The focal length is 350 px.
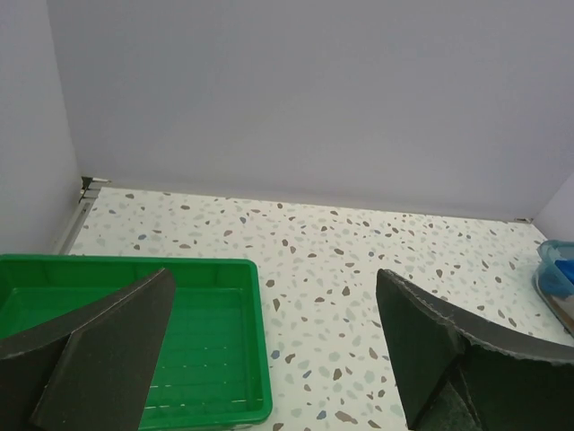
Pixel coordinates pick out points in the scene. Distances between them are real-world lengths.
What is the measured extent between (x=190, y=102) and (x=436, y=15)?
484 mm

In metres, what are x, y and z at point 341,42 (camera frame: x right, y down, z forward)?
(0.089, -0.323, 0.639)

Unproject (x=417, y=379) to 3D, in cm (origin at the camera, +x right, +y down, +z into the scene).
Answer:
(3.6, 4.7, 10.1)

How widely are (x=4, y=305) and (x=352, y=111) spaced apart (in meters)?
0.679

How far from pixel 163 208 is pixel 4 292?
29.6cm

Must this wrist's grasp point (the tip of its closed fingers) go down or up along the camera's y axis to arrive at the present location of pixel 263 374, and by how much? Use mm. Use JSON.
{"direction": "down", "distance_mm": 167}

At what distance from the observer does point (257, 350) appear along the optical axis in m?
0.456

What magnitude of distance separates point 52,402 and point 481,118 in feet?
2.916

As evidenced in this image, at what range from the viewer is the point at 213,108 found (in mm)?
690

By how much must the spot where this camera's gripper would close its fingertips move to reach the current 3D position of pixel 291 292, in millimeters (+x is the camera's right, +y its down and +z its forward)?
(7, 105, 467)

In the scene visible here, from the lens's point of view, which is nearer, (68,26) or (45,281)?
(45,281)

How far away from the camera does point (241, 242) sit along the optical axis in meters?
0.682

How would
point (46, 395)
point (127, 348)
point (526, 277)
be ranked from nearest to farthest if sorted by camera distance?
point (46, 395), point (127, 348), point (526, 277)

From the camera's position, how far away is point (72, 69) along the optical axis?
0.615m

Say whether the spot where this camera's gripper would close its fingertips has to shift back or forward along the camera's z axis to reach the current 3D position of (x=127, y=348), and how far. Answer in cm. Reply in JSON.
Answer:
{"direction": "back", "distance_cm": 4.3}

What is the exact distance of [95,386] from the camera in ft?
0.289

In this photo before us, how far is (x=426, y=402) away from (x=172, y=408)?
427 mm

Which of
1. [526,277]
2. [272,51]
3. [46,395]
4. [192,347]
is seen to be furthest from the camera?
[526,277]

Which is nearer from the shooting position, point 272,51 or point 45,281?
point 45,281

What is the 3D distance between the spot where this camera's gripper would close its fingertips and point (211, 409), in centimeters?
37.7

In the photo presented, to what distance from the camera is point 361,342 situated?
1.850 feet

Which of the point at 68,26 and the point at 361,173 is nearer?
the point at 68,26

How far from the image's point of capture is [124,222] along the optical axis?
663mm

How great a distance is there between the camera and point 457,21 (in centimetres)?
63.9

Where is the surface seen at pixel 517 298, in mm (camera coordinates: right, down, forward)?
(468, 166, 719)

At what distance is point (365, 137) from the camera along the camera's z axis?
773mm
